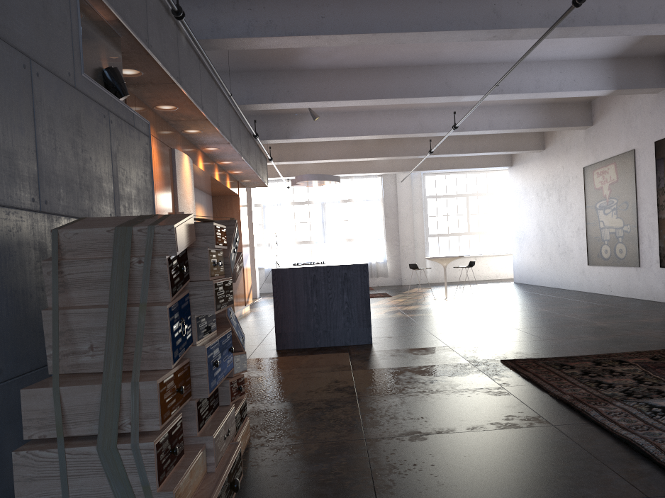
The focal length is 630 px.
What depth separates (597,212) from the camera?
41.5 ft

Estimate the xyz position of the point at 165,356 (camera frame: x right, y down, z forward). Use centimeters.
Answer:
(-63, 41, 242)

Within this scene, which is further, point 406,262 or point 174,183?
point 406,262

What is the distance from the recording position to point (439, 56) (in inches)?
370

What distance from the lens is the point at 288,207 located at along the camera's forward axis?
69.5 feet

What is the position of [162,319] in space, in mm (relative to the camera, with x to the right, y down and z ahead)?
(-639, 266, 2402)

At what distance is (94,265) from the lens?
7.99ft

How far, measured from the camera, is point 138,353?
2247 millimetres

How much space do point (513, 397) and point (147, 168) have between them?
3112 millimetres

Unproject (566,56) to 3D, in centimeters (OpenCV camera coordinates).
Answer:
(363, -299, 964)

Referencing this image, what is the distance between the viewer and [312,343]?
24.4 feet

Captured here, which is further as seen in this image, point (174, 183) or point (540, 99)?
point (540, 99)

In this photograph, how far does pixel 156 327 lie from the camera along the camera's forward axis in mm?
2406

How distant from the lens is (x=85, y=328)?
7.90 feet

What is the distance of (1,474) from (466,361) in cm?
423

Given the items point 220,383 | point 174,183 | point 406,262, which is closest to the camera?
point 220,383

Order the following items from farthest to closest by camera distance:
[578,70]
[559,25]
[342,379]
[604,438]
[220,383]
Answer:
[578,70]
[559,25]
[342,379]
[604,438]
[220,383]

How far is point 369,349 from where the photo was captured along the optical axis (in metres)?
6.98

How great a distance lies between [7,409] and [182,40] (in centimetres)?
451

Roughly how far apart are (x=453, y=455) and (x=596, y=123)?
11.1 metres

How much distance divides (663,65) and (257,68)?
639cm

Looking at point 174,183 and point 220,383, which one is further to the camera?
point 174,183

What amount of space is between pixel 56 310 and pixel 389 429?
6.96 ft
